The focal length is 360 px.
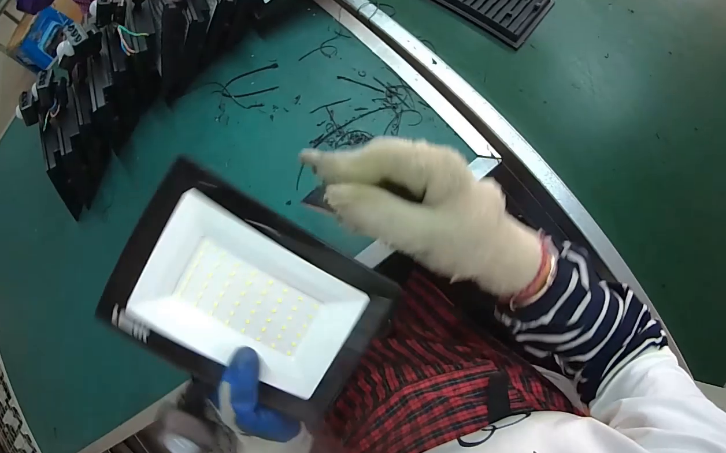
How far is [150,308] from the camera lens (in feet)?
0.664

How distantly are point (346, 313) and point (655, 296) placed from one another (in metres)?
0.370

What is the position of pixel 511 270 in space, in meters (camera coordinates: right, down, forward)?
(0.104, 0.032, 0.233)

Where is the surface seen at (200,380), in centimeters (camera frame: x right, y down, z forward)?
(-11.9, 11.6, 22.6)

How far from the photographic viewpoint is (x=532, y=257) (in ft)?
0.763

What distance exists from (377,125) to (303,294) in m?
0.211

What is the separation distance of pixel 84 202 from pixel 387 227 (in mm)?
478

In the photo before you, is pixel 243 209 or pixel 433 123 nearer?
pixel 243 209

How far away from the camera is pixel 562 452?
0.606 feet

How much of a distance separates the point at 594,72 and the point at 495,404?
1.397 feet

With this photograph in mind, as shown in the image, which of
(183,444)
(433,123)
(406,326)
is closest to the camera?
(183,444)

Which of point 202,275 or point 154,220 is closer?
point 154,220

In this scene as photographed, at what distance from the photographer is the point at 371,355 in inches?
20.84

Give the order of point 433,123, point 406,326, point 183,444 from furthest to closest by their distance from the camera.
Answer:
point 406,326 → point 433,123 → point 183,444

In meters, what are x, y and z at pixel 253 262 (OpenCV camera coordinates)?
(-0.076, 0.026, 0.238)

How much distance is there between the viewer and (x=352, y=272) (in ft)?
0.842

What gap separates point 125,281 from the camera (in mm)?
190

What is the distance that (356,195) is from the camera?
8.47 inches

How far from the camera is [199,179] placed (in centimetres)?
20.6

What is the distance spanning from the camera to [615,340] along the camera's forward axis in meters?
0.240

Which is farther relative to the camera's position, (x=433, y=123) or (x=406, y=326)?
(x=406, y=326)

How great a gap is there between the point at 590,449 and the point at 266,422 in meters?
0.233

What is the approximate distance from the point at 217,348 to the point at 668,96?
0.627 meters
